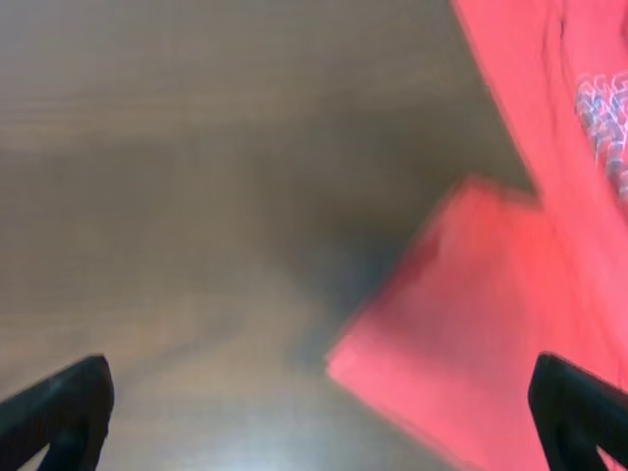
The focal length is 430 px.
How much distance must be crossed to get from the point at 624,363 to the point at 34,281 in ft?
1.44

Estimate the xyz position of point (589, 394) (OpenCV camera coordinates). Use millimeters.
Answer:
(50, 29, 76)

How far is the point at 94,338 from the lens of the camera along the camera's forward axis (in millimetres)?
317

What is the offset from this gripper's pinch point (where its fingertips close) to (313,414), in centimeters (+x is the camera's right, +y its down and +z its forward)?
(-0.1, 8.6, 19.1)

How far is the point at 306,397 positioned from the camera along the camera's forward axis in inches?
11.47

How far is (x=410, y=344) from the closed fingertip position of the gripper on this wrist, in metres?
0.22

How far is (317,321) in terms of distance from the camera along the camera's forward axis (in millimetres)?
311

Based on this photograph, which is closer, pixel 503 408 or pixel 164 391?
pixel 503 408

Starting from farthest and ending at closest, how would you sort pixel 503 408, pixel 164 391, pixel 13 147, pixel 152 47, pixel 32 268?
pixel 152 47, pixel 13 147, pixel 32 268, pixel 164 391, pixel 503 408

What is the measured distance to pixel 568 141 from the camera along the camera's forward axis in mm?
339

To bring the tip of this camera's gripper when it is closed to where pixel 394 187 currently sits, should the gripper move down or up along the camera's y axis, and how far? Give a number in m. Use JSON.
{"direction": "up", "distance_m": 0.074}

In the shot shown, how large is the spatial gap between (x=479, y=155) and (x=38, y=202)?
1.248 feet

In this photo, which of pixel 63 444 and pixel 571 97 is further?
pixel 571 97

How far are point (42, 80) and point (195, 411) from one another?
1.176 feet

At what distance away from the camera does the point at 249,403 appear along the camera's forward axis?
292 millimetres

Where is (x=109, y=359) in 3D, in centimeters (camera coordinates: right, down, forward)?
(-15.0, 9.0, 31.0)

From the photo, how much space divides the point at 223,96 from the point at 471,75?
232 millimetres

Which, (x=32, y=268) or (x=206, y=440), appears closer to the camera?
(x=206, y=440)

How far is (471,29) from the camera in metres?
0.40

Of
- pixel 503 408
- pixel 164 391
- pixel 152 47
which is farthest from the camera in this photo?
pixel 152 47

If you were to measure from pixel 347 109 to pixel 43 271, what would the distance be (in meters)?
0.29

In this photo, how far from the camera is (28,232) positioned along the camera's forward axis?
357 millimetres

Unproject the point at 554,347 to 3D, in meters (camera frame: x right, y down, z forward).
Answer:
(0.166, 0.077, 0.290)

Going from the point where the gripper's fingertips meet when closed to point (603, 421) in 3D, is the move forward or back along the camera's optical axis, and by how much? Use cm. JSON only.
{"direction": "back", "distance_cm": 2.4}

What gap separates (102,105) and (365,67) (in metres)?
0.25

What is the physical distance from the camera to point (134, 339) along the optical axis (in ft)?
1.03

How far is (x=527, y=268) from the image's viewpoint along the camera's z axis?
310mm
